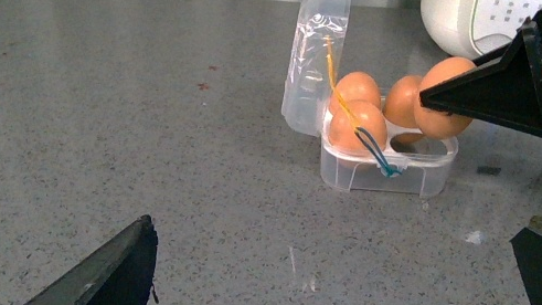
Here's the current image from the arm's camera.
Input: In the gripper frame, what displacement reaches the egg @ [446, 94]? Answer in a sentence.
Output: Using the gripper's own axes, the move from the fingertips to the egg @ [446, 94] is 8.8 cm right, 4.7 cm down and 18.2 cm forward.
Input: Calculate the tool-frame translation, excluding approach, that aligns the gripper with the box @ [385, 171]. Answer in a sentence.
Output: To line the gripper up with the box @ [385, 171] in its own frame, it should move 5.4 cm right and 10.4 cm down.
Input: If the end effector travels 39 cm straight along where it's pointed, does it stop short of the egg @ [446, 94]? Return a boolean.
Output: false
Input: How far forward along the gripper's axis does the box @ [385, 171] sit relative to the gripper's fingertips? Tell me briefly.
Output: Still 17.7 cm.
